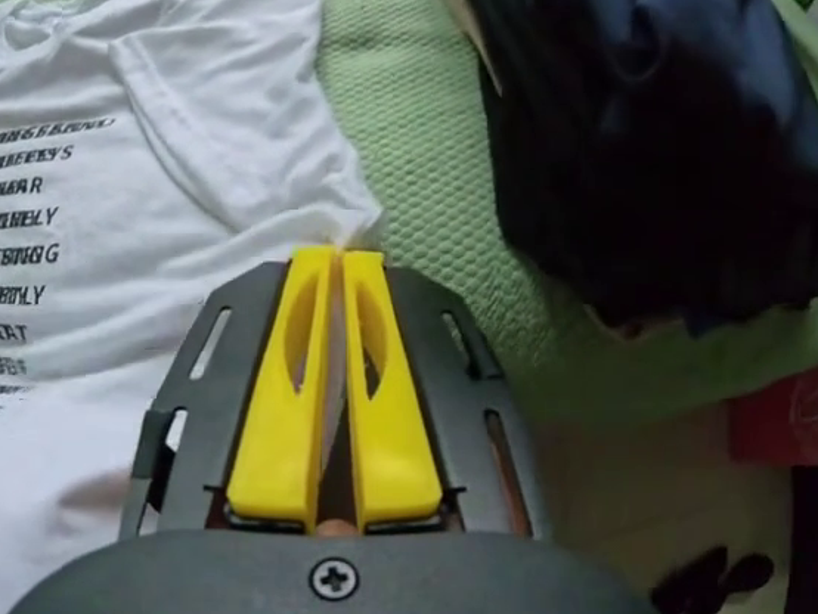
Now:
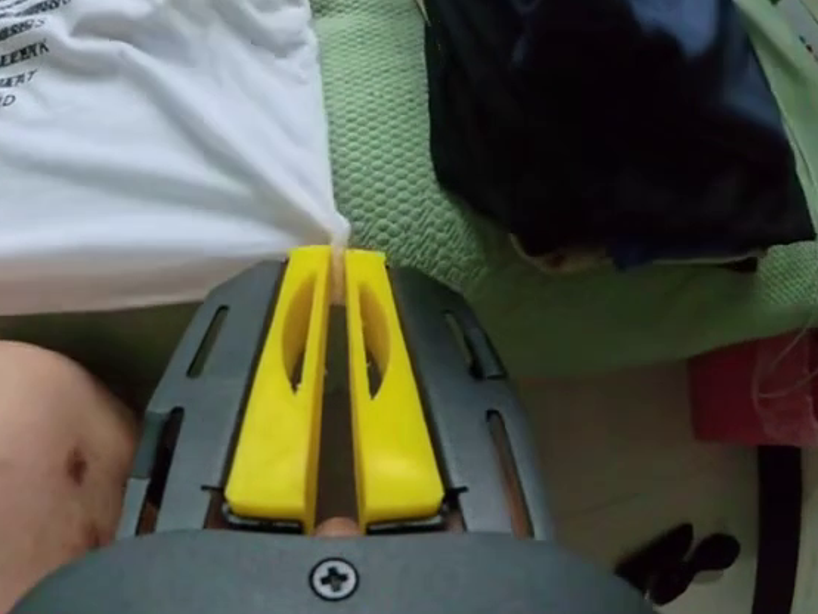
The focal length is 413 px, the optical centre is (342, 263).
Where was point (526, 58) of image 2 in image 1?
[620, 126]
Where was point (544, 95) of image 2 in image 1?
[636, 166]
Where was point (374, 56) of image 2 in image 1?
[427, 97]
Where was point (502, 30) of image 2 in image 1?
[586, 86]
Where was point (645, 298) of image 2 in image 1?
[704, 347]
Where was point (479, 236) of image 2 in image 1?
[546, 298]
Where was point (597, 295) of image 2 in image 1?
[659, 349]
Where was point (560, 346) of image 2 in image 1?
[621, 400]
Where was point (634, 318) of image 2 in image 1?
[692, 367]
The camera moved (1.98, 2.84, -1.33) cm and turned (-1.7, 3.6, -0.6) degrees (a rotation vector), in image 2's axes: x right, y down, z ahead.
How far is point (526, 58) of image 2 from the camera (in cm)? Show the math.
In image 1: (620, 126)
Lens distortion: too large to triangulate
Estimated depth ≈ 14.2 cm
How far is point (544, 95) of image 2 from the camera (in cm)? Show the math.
In image 1: (636, 166)
Lens distortion: too large to triangulate
Estimated depth ≈ 14.5 cm
